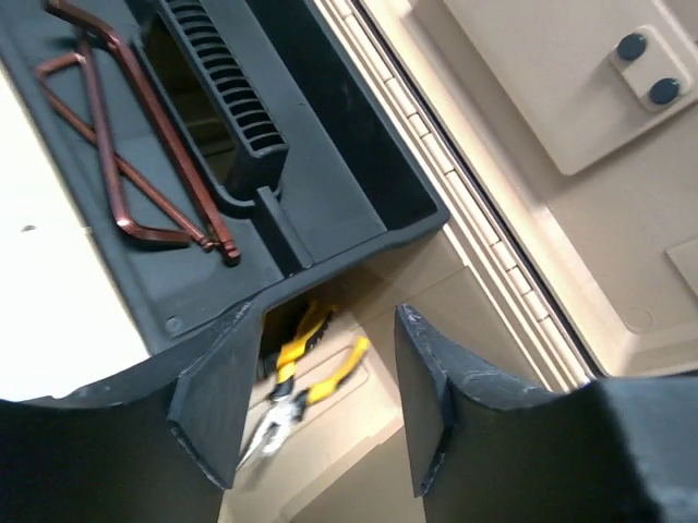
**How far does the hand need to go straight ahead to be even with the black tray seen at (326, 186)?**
approx. 15.8 cm

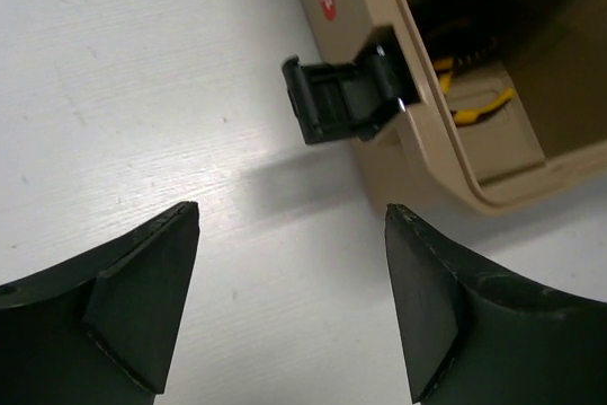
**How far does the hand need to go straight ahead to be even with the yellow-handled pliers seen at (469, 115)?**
approx. 23.2 cm

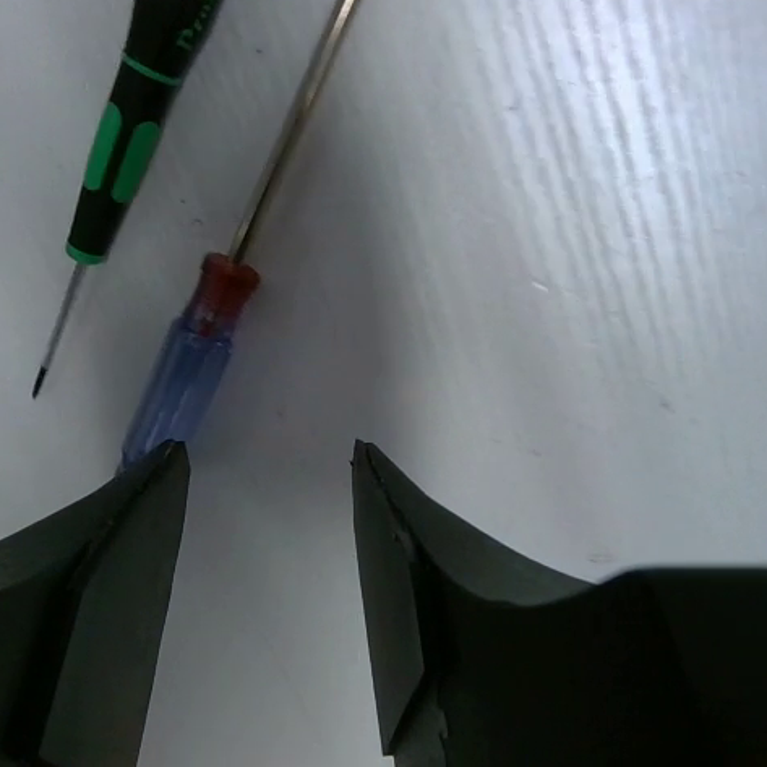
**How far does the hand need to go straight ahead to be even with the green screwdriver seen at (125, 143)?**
approx. 5.4 cm

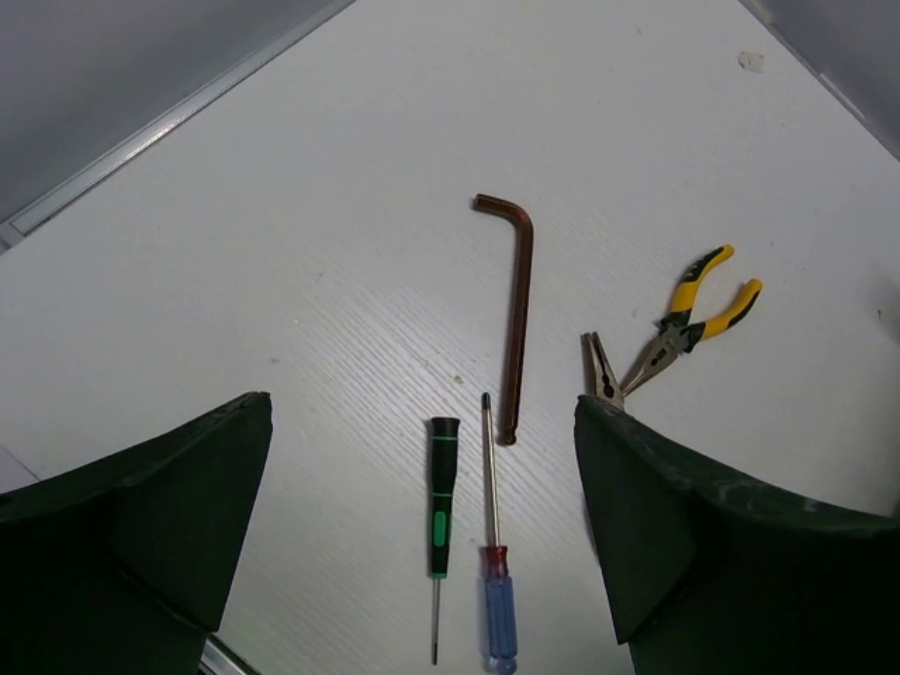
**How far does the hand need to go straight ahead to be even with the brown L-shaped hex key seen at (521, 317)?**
approx. 17.8 cm

